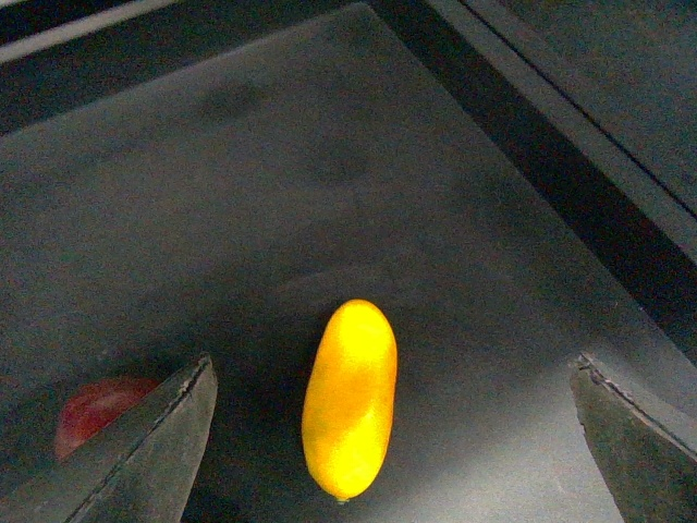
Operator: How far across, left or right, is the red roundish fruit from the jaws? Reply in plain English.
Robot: The horizontal offset in the image from the tool tip to the red roundish fruit is 16.0 cm to the left.
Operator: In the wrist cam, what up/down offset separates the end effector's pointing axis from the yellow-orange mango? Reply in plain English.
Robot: In the gripper's frame, the yellow-orange mango sits relative to its pointing line, up or down, at 12.5 cm down.
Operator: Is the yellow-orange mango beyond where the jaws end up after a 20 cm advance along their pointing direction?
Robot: no
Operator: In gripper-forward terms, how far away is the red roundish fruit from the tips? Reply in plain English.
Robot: To be level with the red roundish fruit, the gripper must still advance 10.6 cm.
